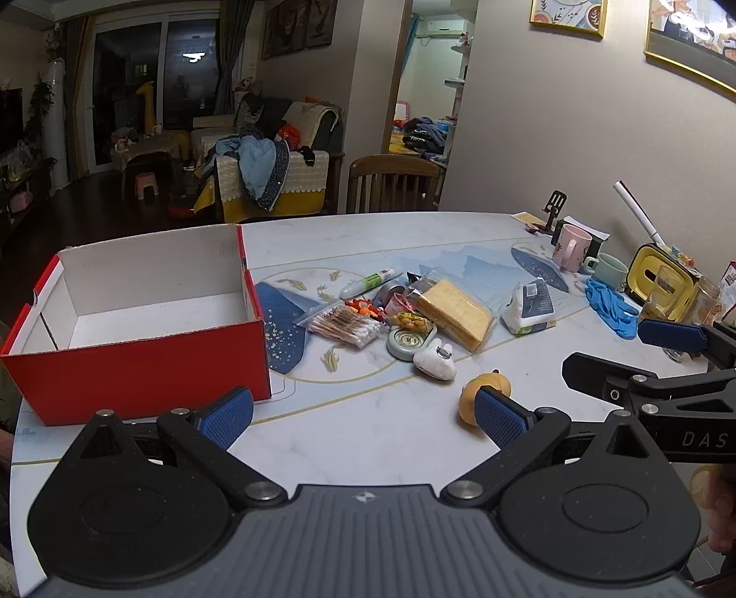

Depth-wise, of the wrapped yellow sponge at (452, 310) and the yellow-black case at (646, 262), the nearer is the wrapped yellow sponge.
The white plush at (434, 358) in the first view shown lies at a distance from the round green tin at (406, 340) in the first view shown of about 0.053 metres.
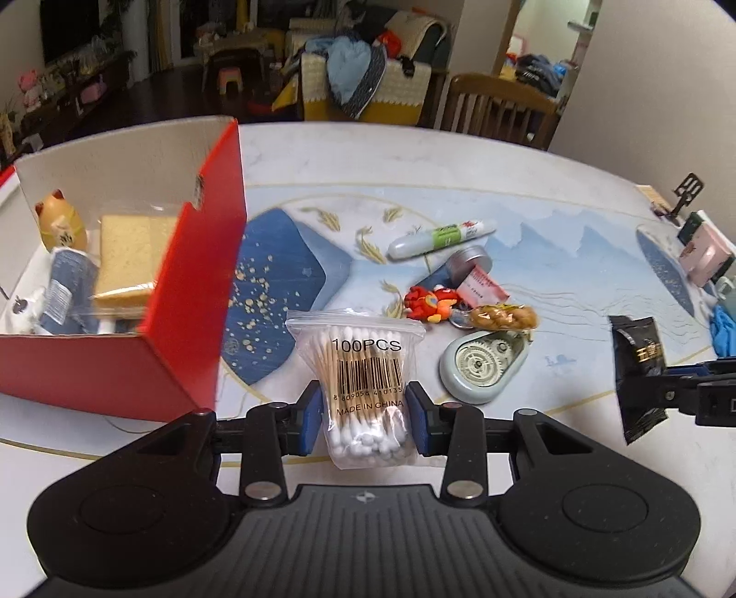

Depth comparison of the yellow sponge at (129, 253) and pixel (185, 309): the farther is the yellow sponge at (129, 253).
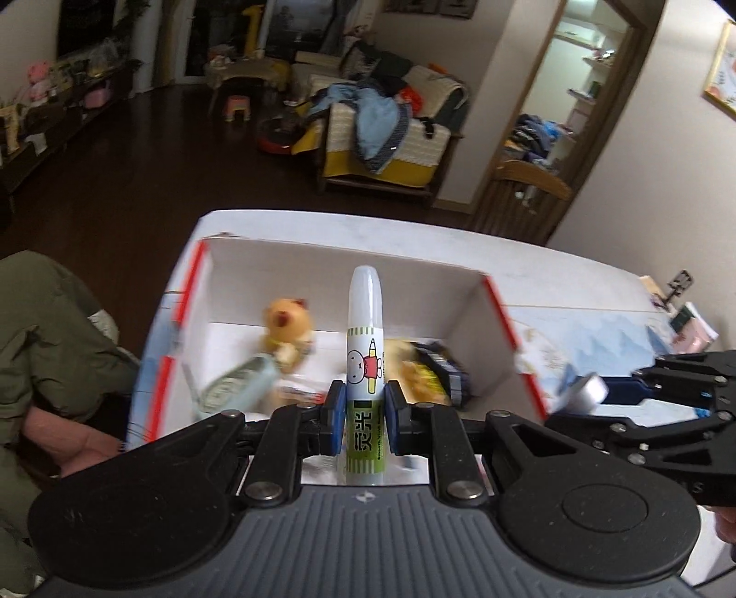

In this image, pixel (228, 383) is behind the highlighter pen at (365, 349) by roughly 0.113 metres.
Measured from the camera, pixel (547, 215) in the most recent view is 1.323 metres away.
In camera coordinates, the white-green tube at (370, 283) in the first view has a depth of 0.535 metres.
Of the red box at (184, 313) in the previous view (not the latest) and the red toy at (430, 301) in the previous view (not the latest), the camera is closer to the red box.
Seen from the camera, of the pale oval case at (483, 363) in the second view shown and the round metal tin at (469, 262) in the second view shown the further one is the round metal tin.
